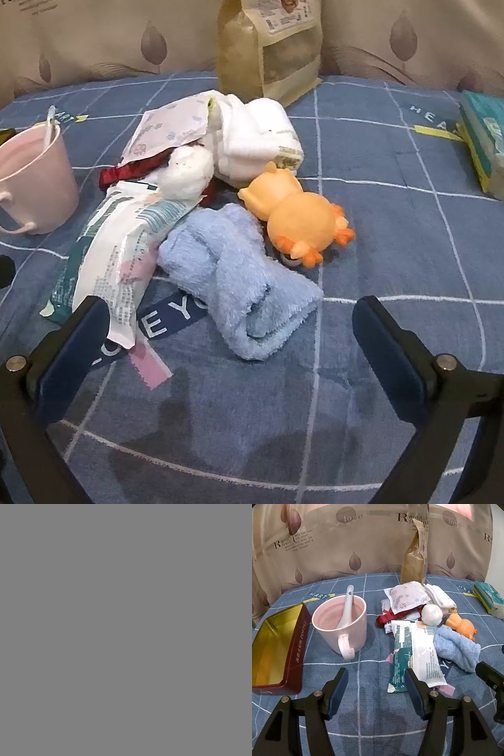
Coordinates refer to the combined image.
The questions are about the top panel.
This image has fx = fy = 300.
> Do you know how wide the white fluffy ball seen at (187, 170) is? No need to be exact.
about 4cm
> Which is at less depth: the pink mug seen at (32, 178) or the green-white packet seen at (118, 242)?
the green-white packet
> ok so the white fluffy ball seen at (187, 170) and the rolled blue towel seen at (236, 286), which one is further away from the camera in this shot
the white fluffy ball
